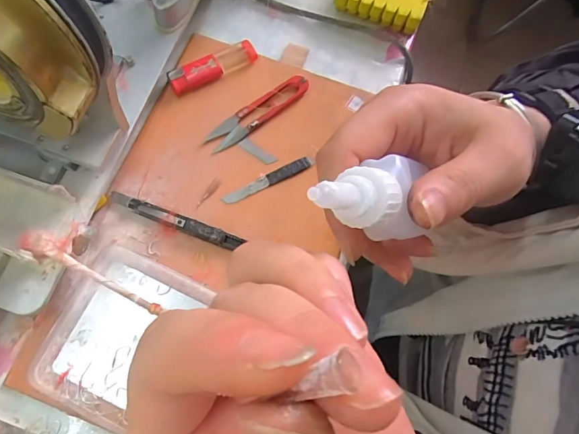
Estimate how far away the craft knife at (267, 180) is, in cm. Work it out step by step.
Edges: (222, 201), (312, 160)
True span across the line of sight ≈ 8.0 cm
Span in pixels = √((312 - 222)² + (201 - 160)²) = 99 px
Focal length ≈ 400 px
Distance from the camera = focal length × true span / span in pixels = 400 × 8.0 / 99 = 32.3 cm
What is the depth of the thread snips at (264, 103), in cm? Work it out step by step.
Edges: (212, 152), (308, 82)
True span across the line of sight ≈ 10.0 cm
Span in pixels = √((308 - 212)² + (152 - 82)²) = 119 px
Distance from the camera = focal length × true span / span in pixels = 400 × 10.0 / 119 = 33.6 cm
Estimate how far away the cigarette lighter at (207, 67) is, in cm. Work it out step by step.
Edges: (170, 85), (255, 50)
True span across the line of sight ≈ 8.1 cm
Span in pixels = √((255 - 170)² + (85 - 50)²) = 92 px
Distance from the camera = focal length × true span / span in pixels = 400 × 8.1 / 92 = 35.2 cm
